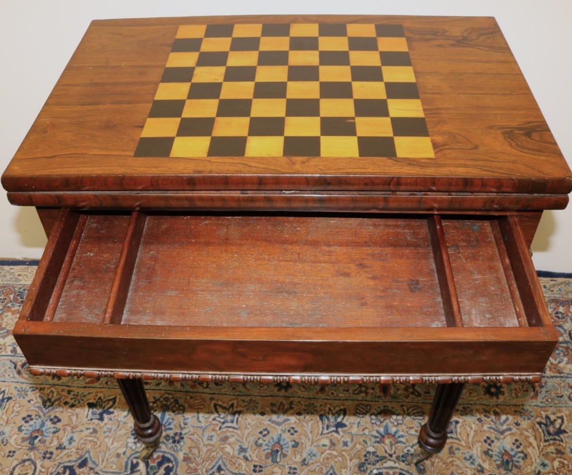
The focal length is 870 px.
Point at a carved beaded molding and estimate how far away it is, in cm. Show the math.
Location: (287, 378)
Endpoints: (30, 371), (537, 381)
Span in the image = sqrt((537 - 30)**2 + (381 - 371)**2) = 507 px
Actual span ~ 63.2 cm
Depth = focal length * actual span / span in the image = 870 * 63.2 / 507 = 108.4 cm
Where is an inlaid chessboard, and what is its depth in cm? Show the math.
Location: (288, 94)
Endpoints: (155, 96), (418, 92)
Span in the image = sqrt((418 - 155)**2 + (96 - 92)**2) = 263 px
Actual span ~ 36.5 cm
Depth = focal length * actual span / span in the image = 870 * 36.5 / 263 = 120.7 cm
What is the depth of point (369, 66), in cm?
125.6
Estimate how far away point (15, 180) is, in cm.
109.4
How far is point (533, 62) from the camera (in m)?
1.42
